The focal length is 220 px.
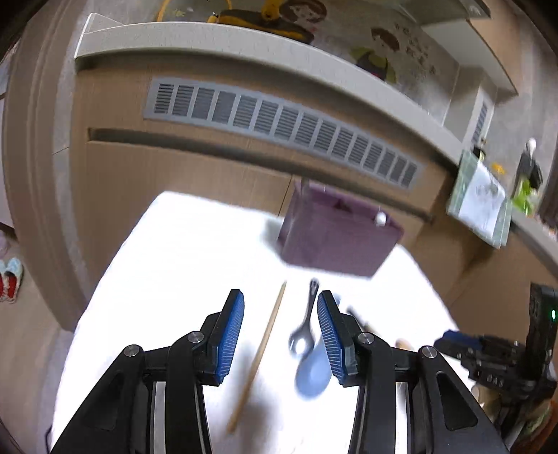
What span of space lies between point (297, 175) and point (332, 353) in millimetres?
372

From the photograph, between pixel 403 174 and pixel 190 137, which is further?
pixel 403 174

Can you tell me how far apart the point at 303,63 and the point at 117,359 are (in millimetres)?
403

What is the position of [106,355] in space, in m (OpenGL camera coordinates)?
(-0.155, -0.112, -0.127)

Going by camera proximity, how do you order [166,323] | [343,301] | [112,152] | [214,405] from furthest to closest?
[112,152] > [343,301] > [166,323] > [214,405]

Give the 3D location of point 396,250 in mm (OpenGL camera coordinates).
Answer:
(298, -56, -504)

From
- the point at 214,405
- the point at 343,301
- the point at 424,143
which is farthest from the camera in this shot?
the point at 424,143

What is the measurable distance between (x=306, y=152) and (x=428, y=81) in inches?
41.35

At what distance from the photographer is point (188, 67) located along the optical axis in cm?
28.2

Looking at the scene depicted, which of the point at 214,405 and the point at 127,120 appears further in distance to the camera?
the point at 127,120

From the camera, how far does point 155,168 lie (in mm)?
367

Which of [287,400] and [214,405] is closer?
[214,405]

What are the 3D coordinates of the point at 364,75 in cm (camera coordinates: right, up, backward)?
(14.8, 26.7, -30.1)

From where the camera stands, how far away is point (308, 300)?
27.9cm

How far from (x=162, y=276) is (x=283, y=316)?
0.152 metres

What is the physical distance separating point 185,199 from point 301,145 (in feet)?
0.783

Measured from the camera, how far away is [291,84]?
0.325 meters

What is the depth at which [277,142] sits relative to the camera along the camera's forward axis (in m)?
0.377

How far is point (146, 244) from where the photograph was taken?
0.860 feet

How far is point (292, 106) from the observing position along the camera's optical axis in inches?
13.58

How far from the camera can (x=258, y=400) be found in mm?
149

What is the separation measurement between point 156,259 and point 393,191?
48.7 cm

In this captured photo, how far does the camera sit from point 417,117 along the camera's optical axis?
0.345 metres
